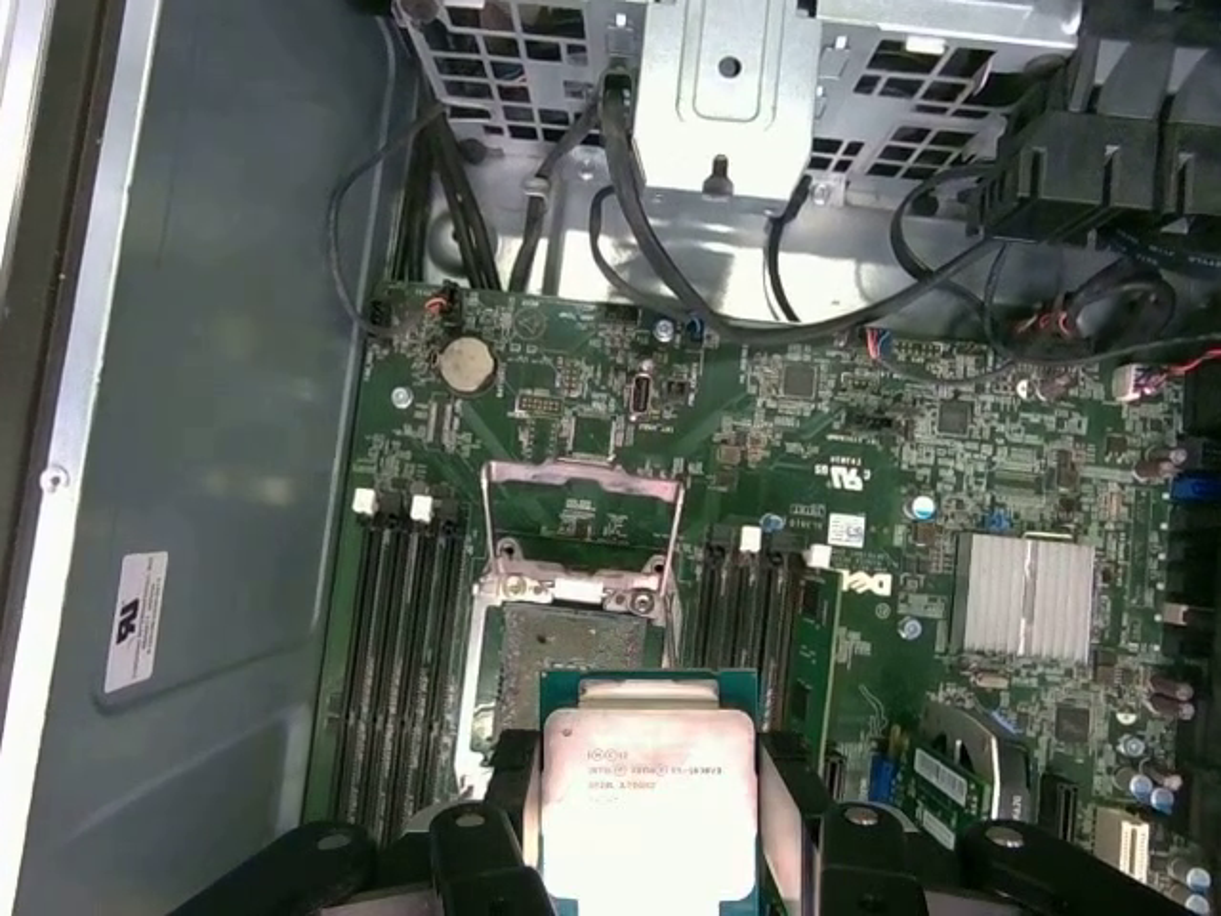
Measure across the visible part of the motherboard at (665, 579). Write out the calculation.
True size ≈ 30.0 cm
Opposite edges: (337, 557), (1161, 613)
Apparent size = √((1161 − 337)² + (613 − 557)²) = 826 px
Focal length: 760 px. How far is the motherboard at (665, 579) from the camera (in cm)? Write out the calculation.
Depth = focal length × true size ÷ apparent size = 760 × 30.0 ÷ 826 = 27.6 cm
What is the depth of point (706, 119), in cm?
20.4
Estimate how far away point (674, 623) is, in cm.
27.2
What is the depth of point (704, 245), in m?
0.30
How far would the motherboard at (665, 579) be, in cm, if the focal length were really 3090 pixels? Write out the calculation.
Depth = focal length × true size ÷ apparent size = 3090 × 30.0 ÷ 826 = 112.2 cm
